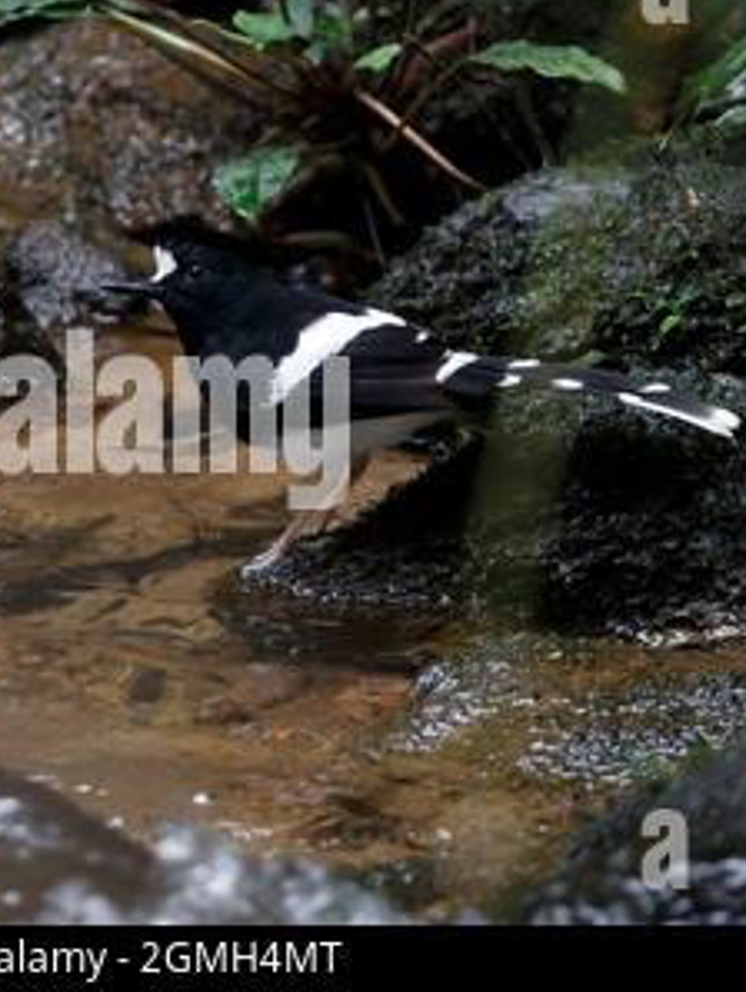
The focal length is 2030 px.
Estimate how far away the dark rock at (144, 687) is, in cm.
425.0
